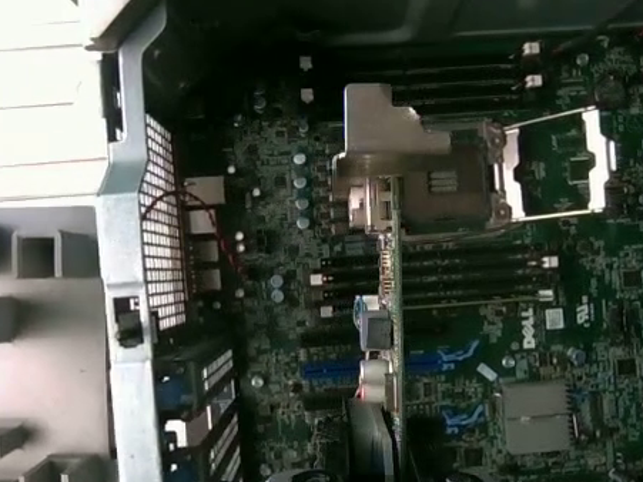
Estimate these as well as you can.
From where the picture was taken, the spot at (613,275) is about 0.361 meters away.
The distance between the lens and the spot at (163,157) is 0.316 meters.
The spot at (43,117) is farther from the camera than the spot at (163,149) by 0.079 meters.
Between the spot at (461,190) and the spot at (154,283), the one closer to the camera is the spot at (154,283).
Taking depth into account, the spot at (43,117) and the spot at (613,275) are 0.400 meters apart.
